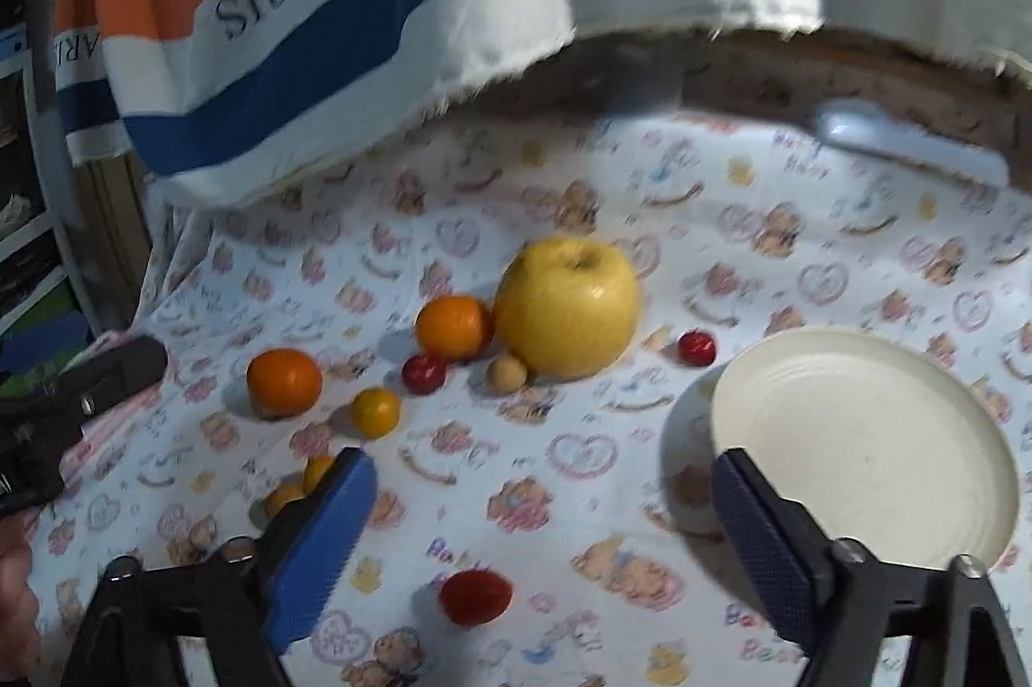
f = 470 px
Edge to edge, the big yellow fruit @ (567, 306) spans 0.083 m.
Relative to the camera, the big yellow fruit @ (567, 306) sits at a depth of 0.254 m.
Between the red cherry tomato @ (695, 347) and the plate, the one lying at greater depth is the red cherry tomato.
